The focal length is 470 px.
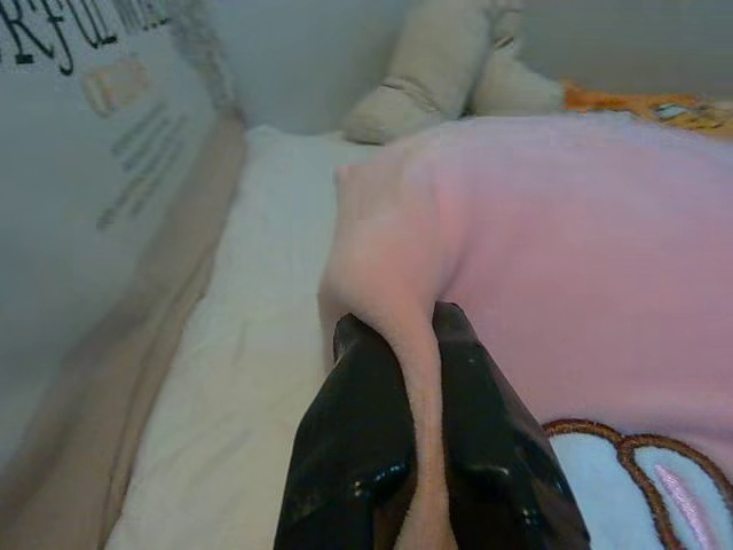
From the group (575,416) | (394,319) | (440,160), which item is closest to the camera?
(394,319)

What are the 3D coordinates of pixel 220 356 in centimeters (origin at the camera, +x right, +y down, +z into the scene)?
(-13.9, 7.7, 43.7)

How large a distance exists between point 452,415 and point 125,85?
597mm

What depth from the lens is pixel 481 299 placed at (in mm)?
117

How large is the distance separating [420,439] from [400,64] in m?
1.06

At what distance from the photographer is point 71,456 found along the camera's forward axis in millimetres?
318

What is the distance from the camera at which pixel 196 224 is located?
631 mm

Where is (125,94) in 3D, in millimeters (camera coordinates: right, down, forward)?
(-274, -204, 521)

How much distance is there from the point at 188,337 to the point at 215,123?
0.56m

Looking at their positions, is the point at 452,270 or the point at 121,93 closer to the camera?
the point at 452,270

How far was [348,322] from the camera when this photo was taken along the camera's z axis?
0.264 ft

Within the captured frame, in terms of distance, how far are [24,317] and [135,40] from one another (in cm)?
44.3

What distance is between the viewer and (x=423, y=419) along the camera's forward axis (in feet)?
0.20

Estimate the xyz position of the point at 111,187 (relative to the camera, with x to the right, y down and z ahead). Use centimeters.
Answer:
(-24.7, -8.5, 44.6)

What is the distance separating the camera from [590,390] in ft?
0.34

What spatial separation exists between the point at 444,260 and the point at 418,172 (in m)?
0.03

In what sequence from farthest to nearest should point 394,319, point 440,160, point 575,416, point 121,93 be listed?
point 121,93 → point 440,160 → point 575,416 → point 394,319

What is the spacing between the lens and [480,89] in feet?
3.30

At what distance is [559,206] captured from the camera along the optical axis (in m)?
0.13

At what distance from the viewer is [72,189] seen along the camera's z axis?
1.248ft

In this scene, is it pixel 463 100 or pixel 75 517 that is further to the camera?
pixel 463 100

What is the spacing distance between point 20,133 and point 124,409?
0.22m

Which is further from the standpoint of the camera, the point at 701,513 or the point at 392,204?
the point at 392,204
